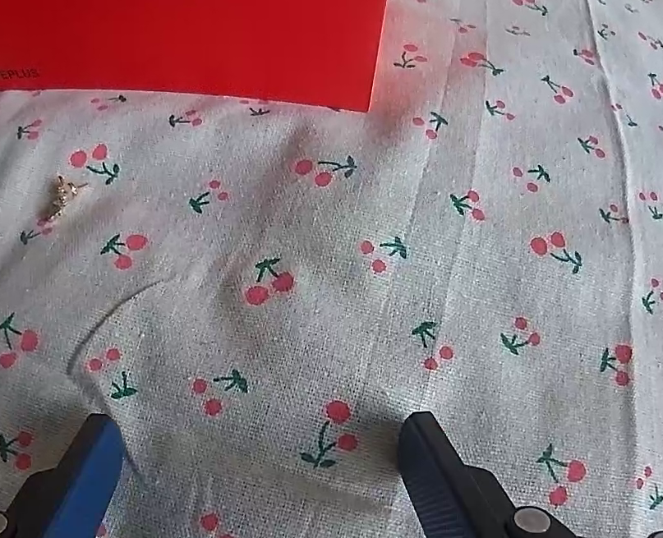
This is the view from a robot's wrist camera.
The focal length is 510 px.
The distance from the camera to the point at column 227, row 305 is 13.6 cm.
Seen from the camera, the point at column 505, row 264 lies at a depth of 15.0 cm.
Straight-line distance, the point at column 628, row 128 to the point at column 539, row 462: 14.7 cm.
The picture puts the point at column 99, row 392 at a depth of 11.8 cm.
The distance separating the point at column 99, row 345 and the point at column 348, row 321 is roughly 6.8 cm.
